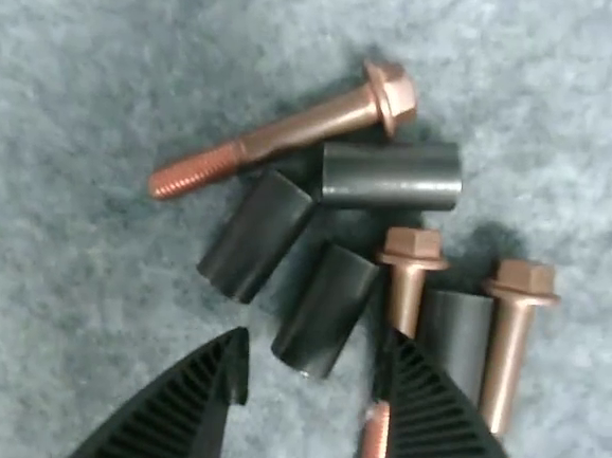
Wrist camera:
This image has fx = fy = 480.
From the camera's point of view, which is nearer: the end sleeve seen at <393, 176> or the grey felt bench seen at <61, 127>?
end sleeve

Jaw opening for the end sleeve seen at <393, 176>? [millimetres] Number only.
15

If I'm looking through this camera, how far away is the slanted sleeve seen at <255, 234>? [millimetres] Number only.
121

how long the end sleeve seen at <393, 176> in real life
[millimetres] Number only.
33

